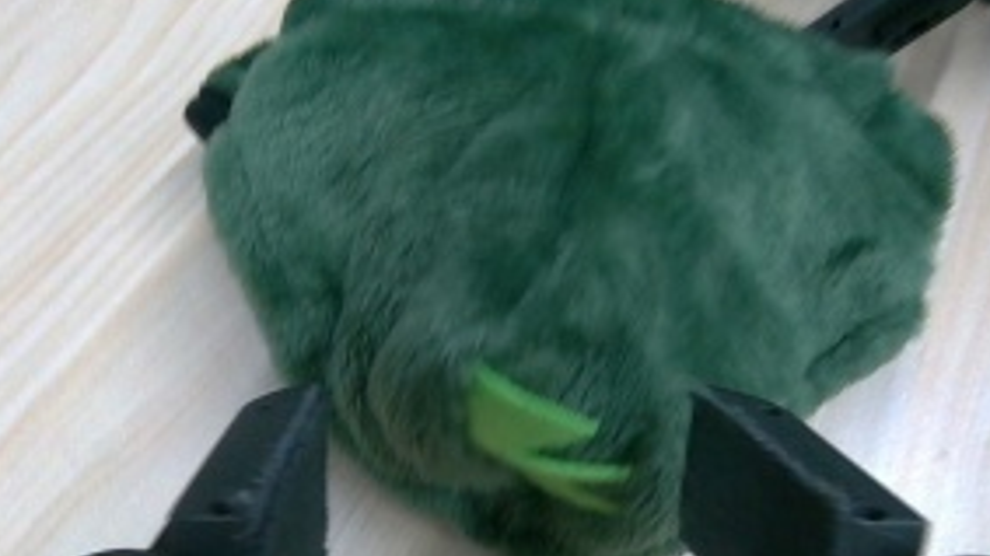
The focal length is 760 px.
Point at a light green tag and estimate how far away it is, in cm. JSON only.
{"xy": [540, 438], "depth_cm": 11.0}
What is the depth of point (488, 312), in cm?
10.9
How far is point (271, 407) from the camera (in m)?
0.095
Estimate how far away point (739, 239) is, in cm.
13.2
